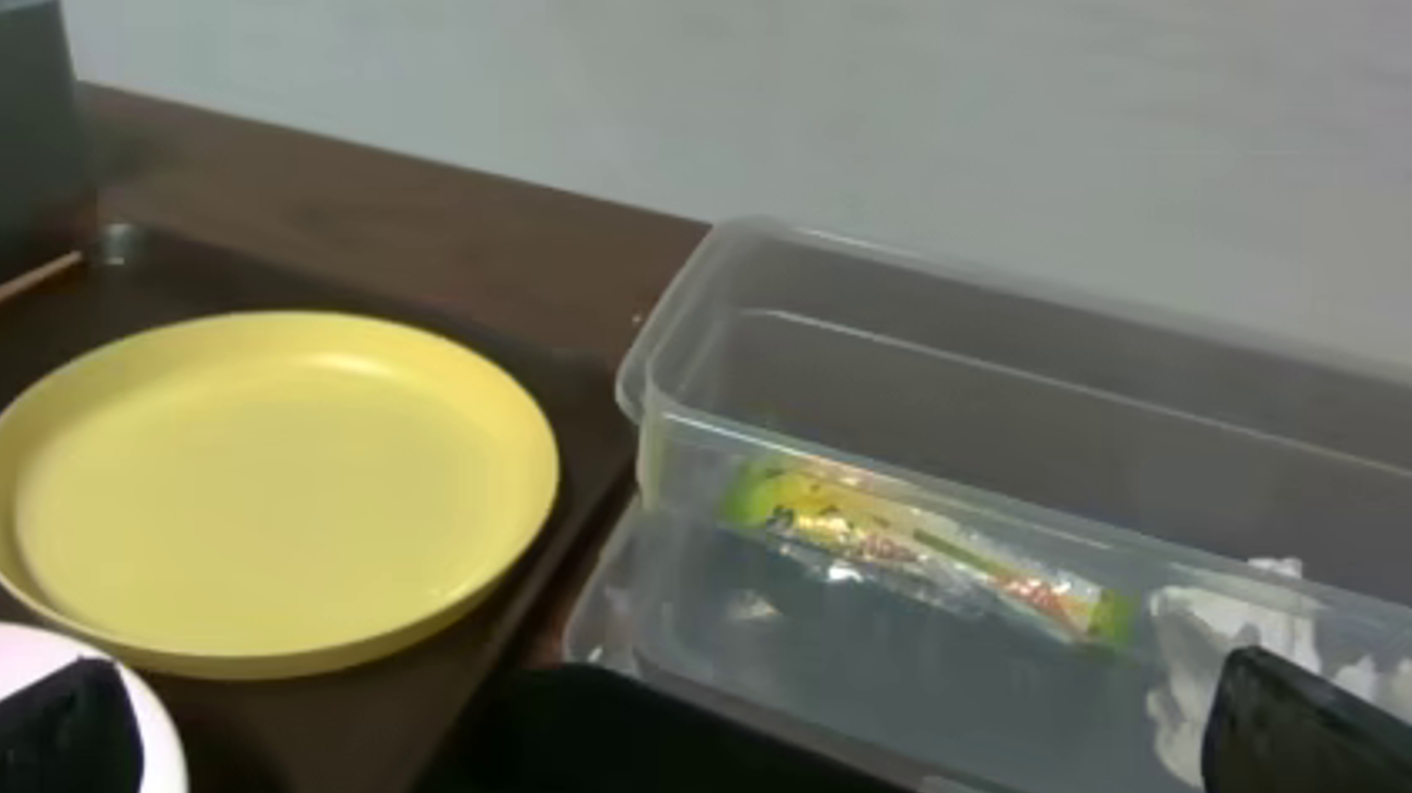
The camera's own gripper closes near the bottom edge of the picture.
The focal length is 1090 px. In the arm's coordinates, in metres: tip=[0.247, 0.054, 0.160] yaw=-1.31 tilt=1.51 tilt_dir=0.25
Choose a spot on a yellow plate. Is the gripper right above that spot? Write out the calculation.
Yellow plate: pixel (262, 490)
Where the gripper would land: below the picture
Gap right in the picture ≈ -0.119 m
Gap up in the picture ≈ 0.237 m
Picture right, in the arm's axes = (cos(yaw), sin(yaw)) = (cos(-1.31), sin(-1.31)) = (0.258, -0.966)
Picture up, in the arm's axes = (-sin(yaw), cos(yaw)) = (0.966, 0.258)
Move = gap right × picture right + gap up × picture up = -0.119 × (0.258, -0.966) + 0.237 × (0.966, 0.258) = (0.198, 0.176) m
Goal = tip + move = (0.247, 0.054) + (0.198, 0.176) = (0.445, 0.230) m
Distance to move = √(0.198² + 0.176²) = 0.265 m
Lined up (within 0.02 m)? 0.265 ≥ 0.02, so no
